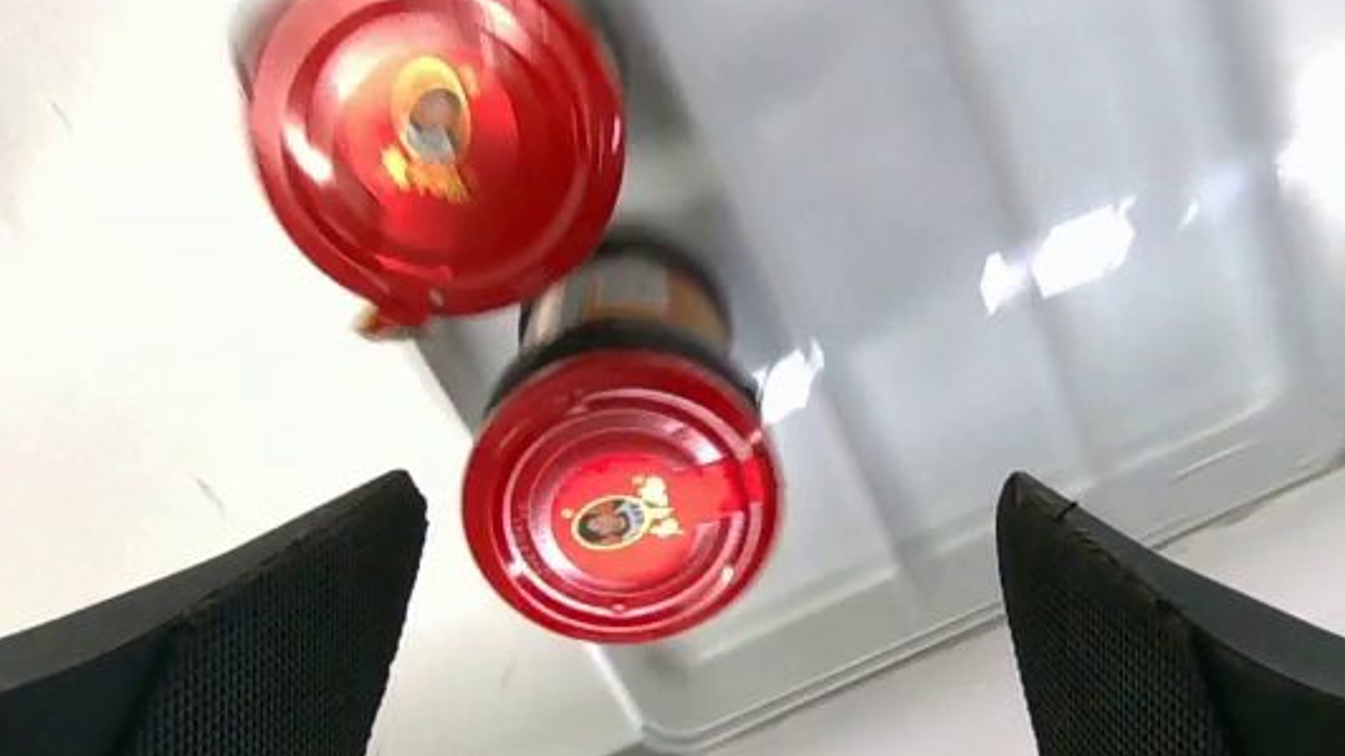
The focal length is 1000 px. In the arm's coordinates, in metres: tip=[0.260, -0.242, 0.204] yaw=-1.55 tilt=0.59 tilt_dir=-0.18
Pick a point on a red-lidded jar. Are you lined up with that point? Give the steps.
Red-lidded jar: pixel (623, 491)
Going straight down, the gripper lands at: (682, 392)
Error right in the image ≈ -0.011 m
Error up in the image ≈ -0.020 m
Image right, in the arm's axes = (cos(yaw), sin(yaw)) = (cos(-1.55), sin(-1.55)) = (0.021, -1.000)
Image up, in the arm's axes = (-sin(yaw), cos(yaw)) = (1.000, 0.021)
Move = error right × image right + error up × image up = -0.011 × (0.021, -1.000) + (-0.020) × (1.000, 0.021) = (-0.020, 0.011) m
Target = tip + move = (0.260, -0.242) + (-0.020, 0.011) = (0.240, -0.231) m
Distance to move = √((-0.020)² + 0.011²) = 0.023 m
Lined up (within 0.02 m)? 0.023 ≥ 0.02, so no
